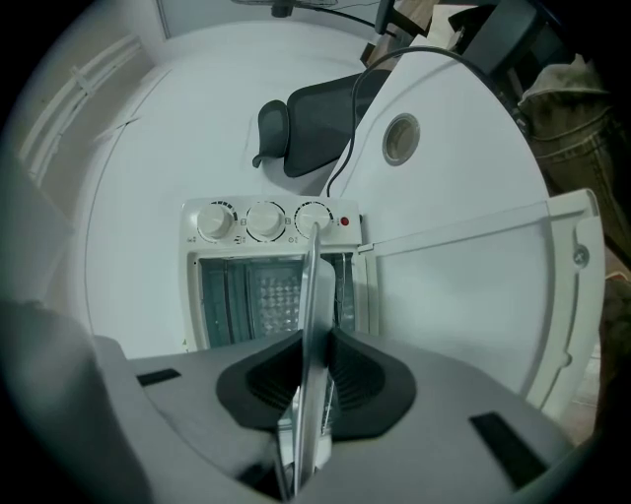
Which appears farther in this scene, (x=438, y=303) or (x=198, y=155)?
(x=198, y=155)

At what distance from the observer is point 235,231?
170 mm

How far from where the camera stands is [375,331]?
183 millimetres

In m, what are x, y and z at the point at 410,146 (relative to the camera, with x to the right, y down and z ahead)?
(0.108, -0.126, 0.133)

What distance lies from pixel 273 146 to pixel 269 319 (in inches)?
24.45

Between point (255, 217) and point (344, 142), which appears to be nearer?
point (255, 217)

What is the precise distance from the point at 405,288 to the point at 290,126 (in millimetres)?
694

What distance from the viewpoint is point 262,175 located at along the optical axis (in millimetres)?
593

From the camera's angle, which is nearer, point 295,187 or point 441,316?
point 441,316

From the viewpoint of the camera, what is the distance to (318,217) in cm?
18.1

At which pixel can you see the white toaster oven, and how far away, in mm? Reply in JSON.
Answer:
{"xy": [267, 221], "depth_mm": 165}

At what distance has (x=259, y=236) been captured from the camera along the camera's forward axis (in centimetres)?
17.8

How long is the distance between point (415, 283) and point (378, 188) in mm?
139

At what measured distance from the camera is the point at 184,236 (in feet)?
0.501

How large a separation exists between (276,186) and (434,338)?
2.246 ft

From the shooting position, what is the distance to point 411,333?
14.1 centimetres

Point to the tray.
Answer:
[311,286]

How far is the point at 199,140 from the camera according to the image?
1.761 ft

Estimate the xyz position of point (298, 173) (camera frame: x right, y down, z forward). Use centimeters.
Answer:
(-6.3, -26.8, 45.4)
